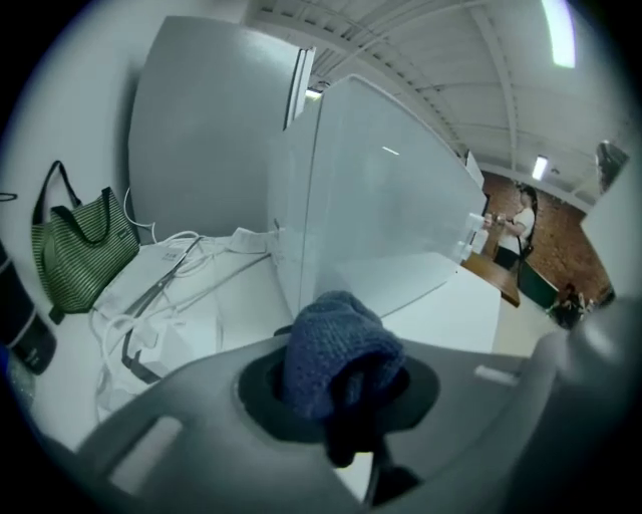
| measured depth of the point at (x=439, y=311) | 26 centimeters. |
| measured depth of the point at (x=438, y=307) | 27 centimeters. |
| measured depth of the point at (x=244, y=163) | 39 centimeters. |
